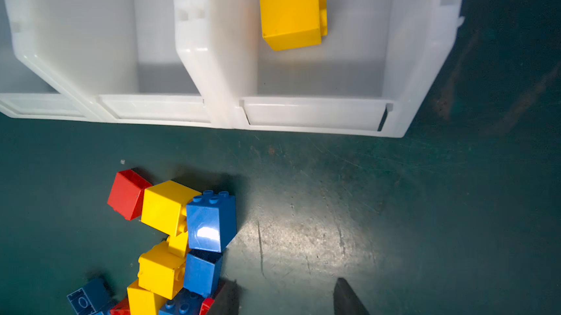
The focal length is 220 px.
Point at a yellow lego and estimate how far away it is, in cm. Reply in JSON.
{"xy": [292, 17], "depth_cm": 14.2}
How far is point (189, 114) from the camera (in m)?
0.167
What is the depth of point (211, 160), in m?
0.211
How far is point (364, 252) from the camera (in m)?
0.192
